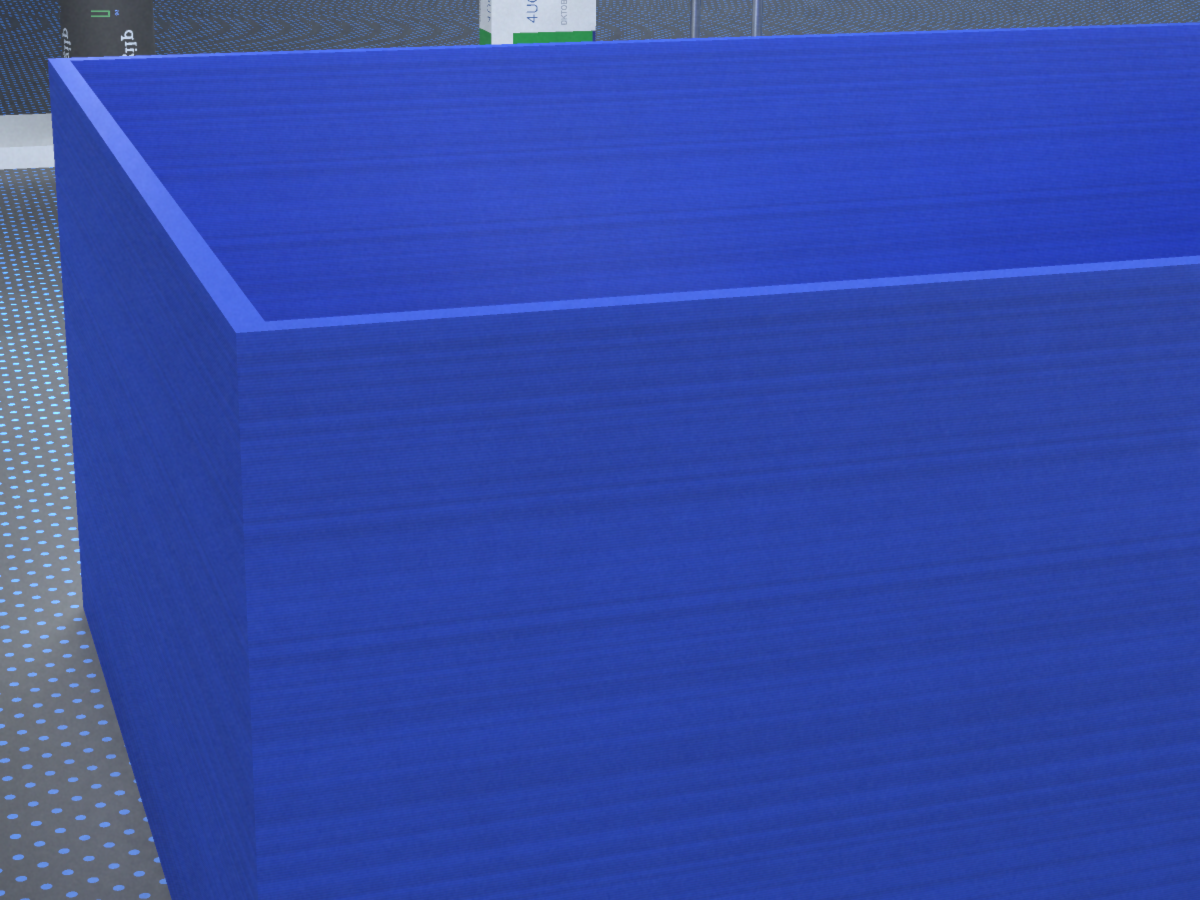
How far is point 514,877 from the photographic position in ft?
1.664

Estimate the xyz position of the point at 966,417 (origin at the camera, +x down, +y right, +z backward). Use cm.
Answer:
(-0.8, 8.6, -50.9)

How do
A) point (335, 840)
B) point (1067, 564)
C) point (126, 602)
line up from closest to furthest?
point (335, 840), point (1067, 564), point (126, 602)

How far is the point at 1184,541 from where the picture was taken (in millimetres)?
541

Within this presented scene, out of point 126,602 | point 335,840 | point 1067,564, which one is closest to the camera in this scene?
point 335,840

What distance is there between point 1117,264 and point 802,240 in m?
0.409

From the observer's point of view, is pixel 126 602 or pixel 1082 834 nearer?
pixel 1082 834

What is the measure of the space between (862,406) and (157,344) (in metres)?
0.191

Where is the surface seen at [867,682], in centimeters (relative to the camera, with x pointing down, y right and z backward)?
(5.6, 6.5, -52.3)

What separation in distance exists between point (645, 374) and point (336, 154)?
1.292ft

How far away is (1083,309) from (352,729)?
0.644 feet

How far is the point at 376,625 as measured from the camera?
476 millimetres

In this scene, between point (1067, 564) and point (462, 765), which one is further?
point (1067, 564)

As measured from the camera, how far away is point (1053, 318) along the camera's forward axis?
50.9 centimetres

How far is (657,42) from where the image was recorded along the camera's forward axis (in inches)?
34.32

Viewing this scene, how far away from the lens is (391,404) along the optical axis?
461mm

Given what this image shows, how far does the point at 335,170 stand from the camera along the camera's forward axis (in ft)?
2.771

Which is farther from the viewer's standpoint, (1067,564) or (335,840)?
(1067,564)

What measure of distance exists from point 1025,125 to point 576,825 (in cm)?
52.3

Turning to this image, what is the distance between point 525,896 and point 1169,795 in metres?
0.176

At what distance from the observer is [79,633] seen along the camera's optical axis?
2.783 ft

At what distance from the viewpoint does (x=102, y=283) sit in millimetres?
689

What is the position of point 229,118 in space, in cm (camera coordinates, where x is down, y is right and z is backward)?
(-12.6, -14.1, -82.5)
